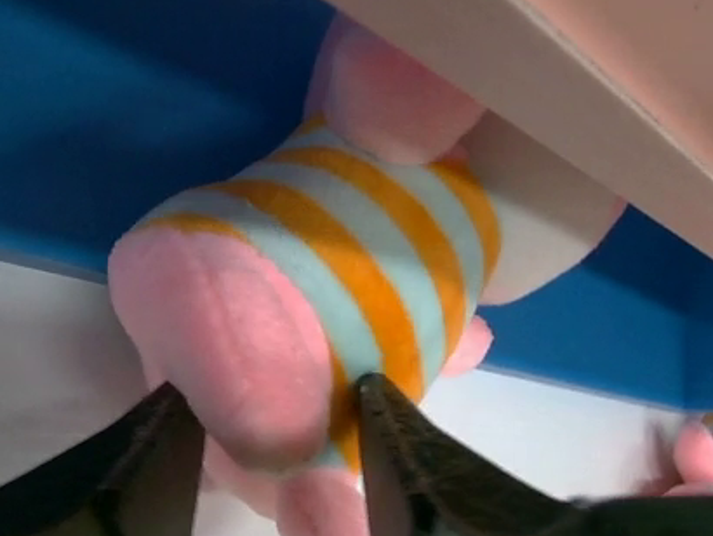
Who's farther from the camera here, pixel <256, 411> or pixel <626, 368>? pixel <626, 368>
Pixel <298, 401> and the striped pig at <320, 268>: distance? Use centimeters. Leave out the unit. 2.4
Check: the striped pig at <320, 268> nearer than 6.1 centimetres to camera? No
